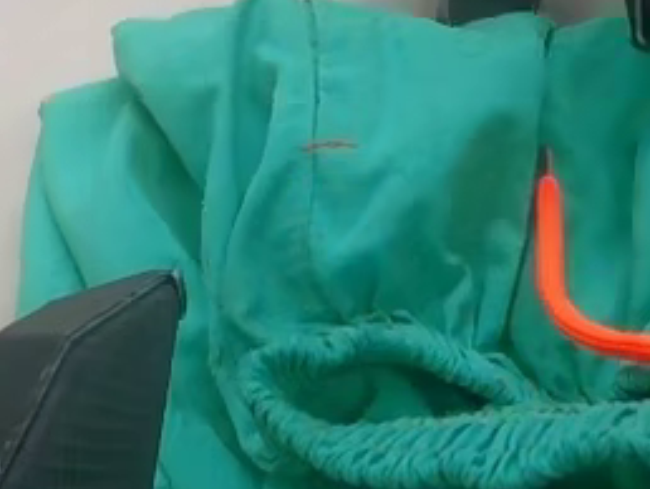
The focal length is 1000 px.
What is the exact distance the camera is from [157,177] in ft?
0.763

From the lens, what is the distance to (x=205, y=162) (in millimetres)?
216

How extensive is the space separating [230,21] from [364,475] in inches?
4.86

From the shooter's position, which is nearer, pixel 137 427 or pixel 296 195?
pixel 137 427

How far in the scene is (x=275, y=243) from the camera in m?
0.194

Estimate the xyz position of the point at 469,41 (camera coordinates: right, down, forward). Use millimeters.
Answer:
(33, -47, 227)

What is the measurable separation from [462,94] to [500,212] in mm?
27

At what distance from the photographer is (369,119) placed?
207 mm

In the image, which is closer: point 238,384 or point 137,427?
point 137,427

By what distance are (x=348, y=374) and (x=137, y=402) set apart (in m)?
0.099

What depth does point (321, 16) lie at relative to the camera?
0.222m

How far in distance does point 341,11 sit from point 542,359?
0.090m

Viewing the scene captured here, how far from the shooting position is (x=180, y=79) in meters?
0.224

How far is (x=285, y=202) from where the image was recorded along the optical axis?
19.5 centimetres

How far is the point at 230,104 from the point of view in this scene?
0.705 feet

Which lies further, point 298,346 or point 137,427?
point 298,346

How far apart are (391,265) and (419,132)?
0.097ft

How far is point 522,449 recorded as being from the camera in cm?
12.6

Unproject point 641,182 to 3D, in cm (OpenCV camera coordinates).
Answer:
(7.1, -1.4, 21.9)

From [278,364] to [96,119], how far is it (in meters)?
0.097

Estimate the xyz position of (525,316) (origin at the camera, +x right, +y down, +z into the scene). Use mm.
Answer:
(42, 15, 208)
